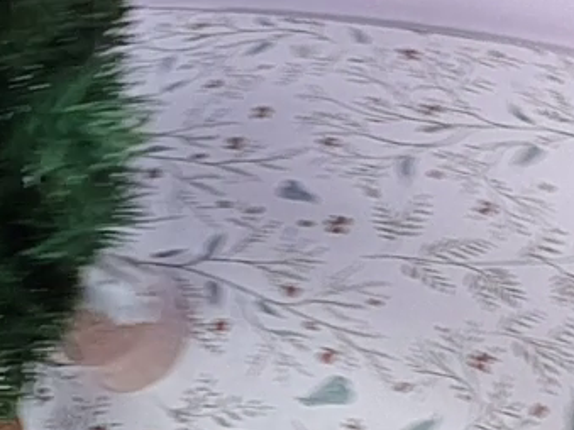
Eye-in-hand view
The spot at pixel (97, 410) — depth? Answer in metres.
roughly 0.363 metres
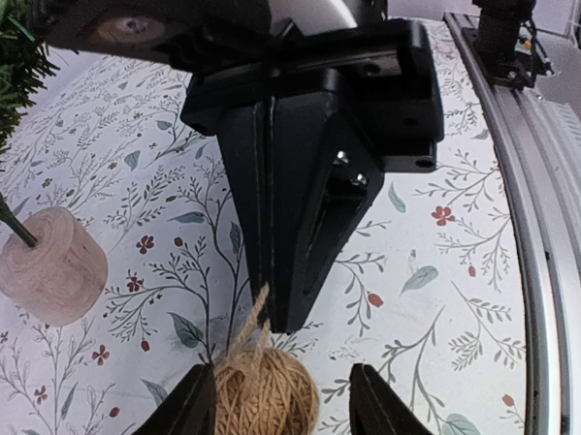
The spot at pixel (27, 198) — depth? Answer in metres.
roughly 0.305 metres
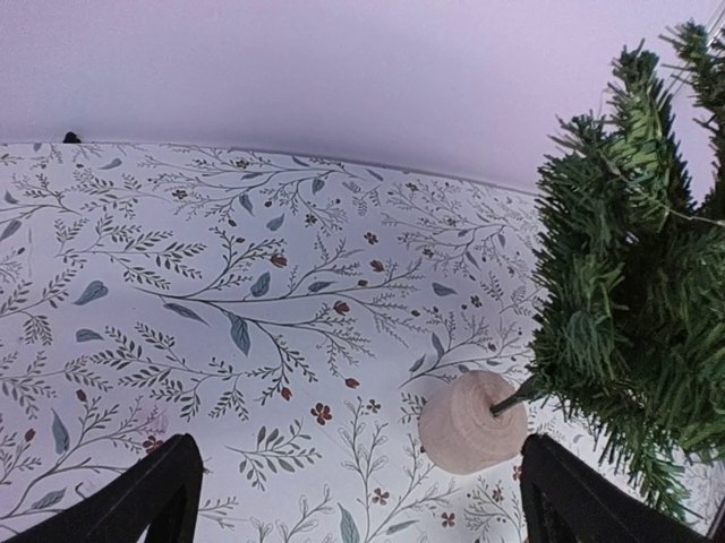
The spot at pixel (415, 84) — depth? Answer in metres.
roughly 0.471 metres
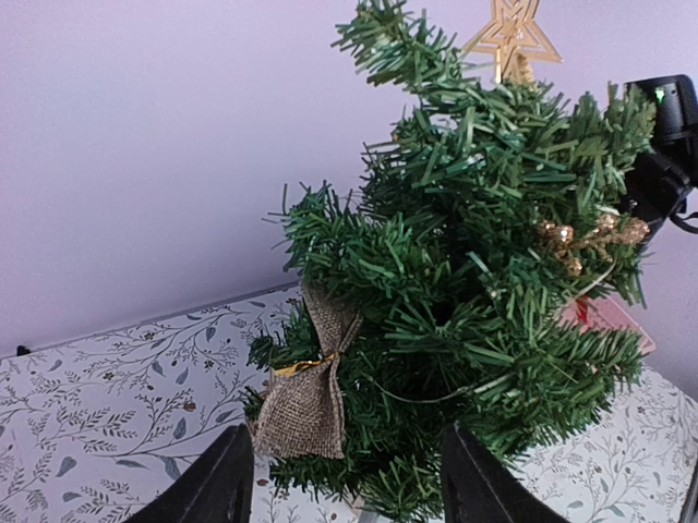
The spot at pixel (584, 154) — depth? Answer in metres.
roughly 0.134 metres
